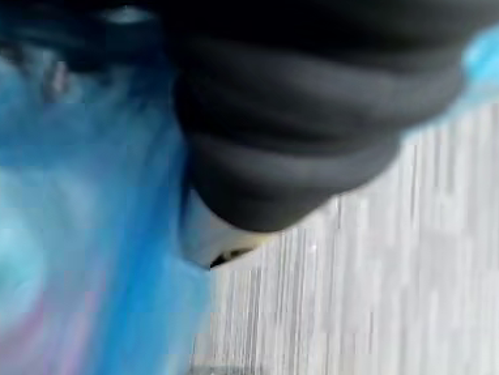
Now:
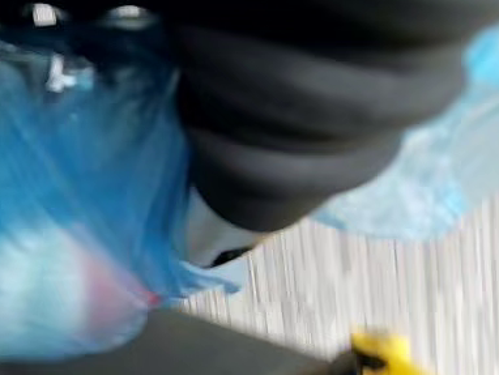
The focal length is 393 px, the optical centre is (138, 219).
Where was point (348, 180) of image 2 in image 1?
on the gripper
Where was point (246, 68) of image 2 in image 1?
on the gripper
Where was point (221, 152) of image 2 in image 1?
on the gripper
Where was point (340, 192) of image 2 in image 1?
on the gripper
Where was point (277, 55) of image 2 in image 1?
on the gripper
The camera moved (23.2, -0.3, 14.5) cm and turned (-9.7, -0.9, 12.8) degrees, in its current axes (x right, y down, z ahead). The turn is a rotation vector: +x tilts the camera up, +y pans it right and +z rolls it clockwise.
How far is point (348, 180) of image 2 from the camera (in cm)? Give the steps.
Same point in image 1: it moves with the camera, so can't triangulate
Depth ~ 6.2 cm
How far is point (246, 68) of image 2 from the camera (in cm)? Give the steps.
Same point in image 1: it moves with the camera, so can't triangulate
Depth ~ 5.4 cm
